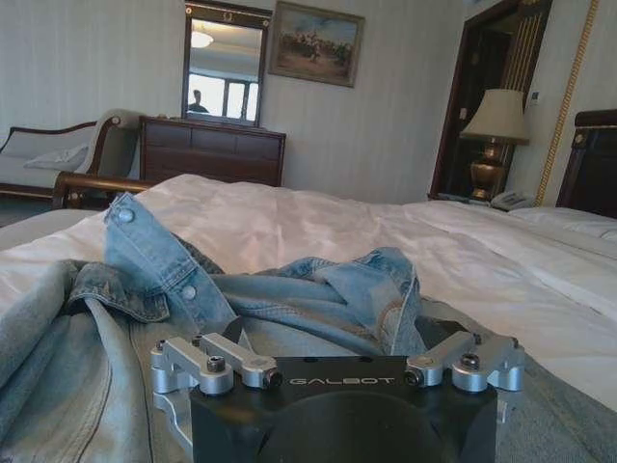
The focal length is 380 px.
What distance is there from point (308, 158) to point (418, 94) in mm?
1249

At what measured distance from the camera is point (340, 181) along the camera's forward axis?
12.513ft

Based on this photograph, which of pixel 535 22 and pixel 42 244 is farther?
pixel 535 22

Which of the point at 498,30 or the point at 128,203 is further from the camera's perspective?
the point at 498,30

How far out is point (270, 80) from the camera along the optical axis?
11.440 feet

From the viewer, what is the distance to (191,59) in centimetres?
332.3

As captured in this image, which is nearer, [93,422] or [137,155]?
[93,422]

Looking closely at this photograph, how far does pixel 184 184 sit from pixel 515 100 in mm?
2111

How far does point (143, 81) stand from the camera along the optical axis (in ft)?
10.98

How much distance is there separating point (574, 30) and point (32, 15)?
13.168 feet

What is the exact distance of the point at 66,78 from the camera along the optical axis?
128.54 inches

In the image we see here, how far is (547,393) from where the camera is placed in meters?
0.35

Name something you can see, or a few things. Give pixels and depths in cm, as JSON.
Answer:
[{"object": "jacket", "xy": [289, 290], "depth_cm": 56.8}]

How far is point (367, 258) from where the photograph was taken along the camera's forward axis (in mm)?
510

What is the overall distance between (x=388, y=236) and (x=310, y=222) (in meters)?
0.23

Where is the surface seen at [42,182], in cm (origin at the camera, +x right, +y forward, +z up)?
(-194.7, 273.3, 38.4)

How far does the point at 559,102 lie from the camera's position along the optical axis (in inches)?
90.69

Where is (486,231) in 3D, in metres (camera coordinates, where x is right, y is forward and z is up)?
(0.528, 1.143, 0.011)
